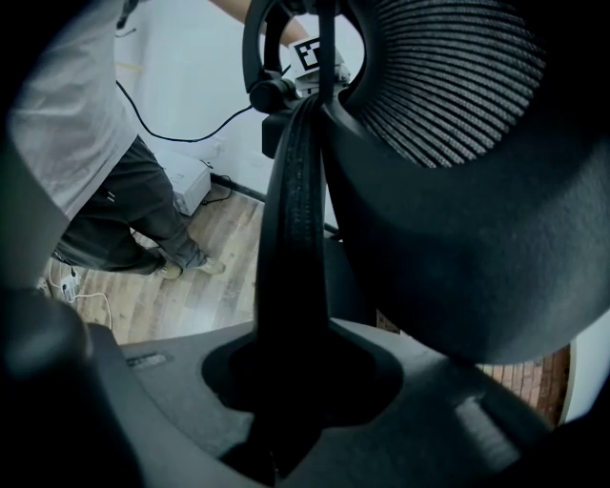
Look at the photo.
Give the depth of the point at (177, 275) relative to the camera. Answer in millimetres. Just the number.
750
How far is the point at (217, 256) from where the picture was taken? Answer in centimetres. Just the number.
92.5
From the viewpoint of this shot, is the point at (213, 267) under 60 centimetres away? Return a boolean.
False
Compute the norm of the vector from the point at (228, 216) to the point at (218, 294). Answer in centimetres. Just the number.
60.2
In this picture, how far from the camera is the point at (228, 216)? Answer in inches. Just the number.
42.1
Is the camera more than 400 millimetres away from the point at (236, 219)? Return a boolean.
True
